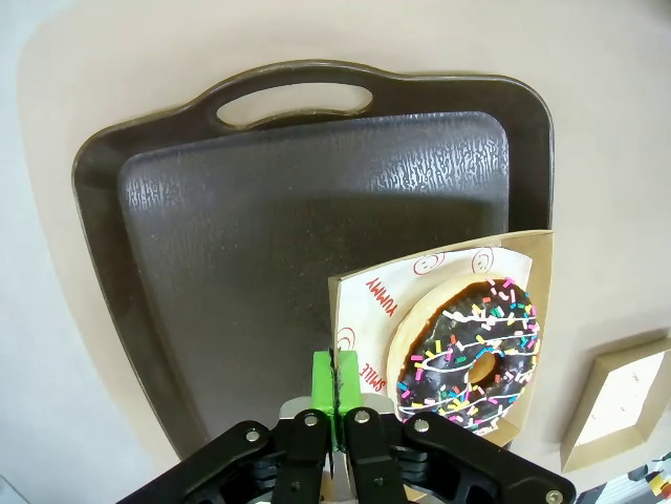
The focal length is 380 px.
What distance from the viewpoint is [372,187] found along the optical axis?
0.726ft

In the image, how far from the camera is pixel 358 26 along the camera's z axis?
0.19 m

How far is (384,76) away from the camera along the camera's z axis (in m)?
0.17

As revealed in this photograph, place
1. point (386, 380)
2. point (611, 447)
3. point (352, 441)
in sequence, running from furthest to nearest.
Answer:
point (611, 447) > point (386, 380) > point (352, 441)

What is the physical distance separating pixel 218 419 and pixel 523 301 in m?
0.26

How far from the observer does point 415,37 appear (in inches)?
7.51

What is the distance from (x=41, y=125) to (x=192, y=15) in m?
0.14

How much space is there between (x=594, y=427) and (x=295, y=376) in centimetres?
32.7

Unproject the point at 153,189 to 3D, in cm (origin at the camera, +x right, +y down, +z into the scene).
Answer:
(-11.6, -4.3, 22.3)

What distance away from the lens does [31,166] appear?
218 millimetres

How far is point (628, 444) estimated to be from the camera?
29.9 centimetres

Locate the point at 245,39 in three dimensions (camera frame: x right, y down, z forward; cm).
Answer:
(-5.1, -12.6, 19.2)

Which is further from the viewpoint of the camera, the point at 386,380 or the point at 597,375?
the point at 597,375

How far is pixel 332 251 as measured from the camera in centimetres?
23.7

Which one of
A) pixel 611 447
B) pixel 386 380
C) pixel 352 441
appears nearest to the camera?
pixel 352 441

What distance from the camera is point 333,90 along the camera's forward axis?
0.20 metres

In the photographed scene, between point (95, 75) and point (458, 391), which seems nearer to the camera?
point (458, 391)

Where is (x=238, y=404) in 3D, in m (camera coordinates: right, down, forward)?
(-0.078, 0.121, 0.288)

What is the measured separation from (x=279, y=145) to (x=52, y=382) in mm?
333

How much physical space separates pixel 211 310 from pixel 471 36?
0.808ft

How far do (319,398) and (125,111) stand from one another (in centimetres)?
21.1

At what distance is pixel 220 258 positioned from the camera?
24.0 cm

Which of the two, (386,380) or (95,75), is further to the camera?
(95,75)
